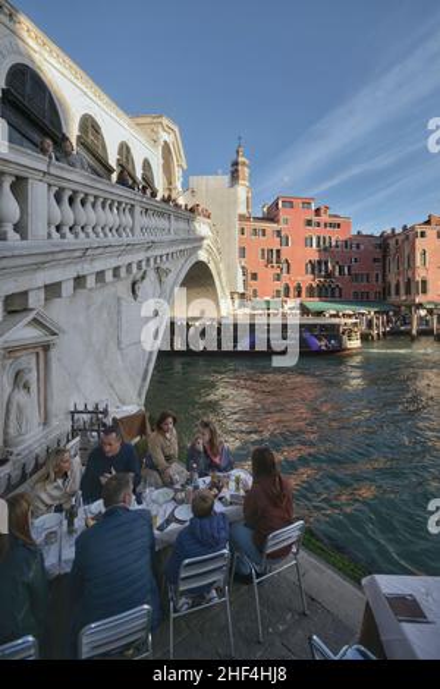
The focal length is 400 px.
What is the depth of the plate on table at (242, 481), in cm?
437.9
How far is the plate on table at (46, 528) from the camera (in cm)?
332.2
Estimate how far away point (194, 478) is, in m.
4.406
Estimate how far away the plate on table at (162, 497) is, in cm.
395.5
